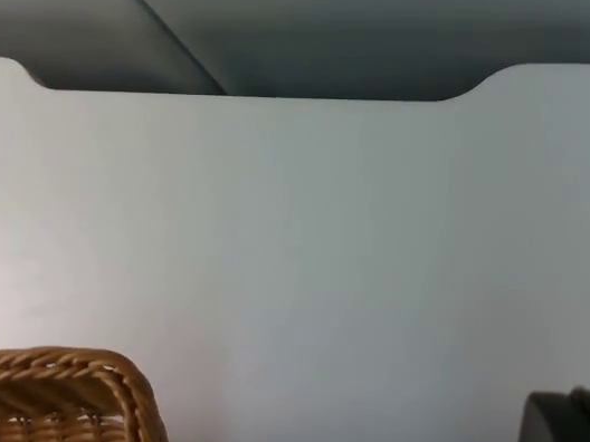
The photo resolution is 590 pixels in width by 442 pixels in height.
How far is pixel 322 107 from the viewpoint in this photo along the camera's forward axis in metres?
0.517

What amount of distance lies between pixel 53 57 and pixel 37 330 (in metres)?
0.286

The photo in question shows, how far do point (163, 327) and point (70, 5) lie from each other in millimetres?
291

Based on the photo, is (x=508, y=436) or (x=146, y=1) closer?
(x=508, y=436)

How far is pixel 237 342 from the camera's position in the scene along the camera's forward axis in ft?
1.587

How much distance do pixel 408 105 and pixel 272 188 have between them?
0.116 meters

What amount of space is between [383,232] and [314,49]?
0.182m

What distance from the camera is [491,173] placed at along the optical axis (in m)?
0.459

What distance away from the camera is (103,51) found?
2.136 ft

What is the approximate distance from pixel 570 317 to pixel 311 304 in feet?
0.553

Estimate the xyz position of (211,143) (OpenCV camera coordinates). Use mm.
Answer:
(-65, -61, 540)

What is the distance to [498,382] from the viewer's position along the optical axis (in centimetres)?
41.9

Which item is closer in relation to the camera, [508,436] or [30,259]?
[508,436]

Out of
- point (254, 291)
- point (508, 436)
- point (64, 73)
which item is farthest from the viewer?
point (64, 73)

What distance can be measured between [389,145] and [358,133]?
0.026 metres

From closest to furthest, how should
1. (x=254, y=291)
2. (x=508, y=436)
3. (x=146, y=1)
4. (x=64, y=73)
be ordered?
(x=508, y=436), (x=254, y=291), (x=146, y=1), (x=64, y=73)

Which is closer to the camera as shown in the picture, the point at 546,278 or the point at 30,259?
the point at 546,278

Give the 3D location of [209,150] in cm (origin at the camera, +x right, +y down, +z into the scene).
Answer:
(-6.7, -5.5, 53.9)

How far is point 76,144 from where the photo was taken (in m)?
0.583

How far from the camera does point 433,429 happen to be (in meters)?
0.423

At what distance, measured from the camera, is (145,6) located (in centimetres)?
56.9

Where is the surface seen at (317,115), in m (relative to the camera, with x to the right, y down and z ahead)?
(0.017, -0.079, 0.516)

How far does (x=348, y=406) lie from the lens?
1.460ft
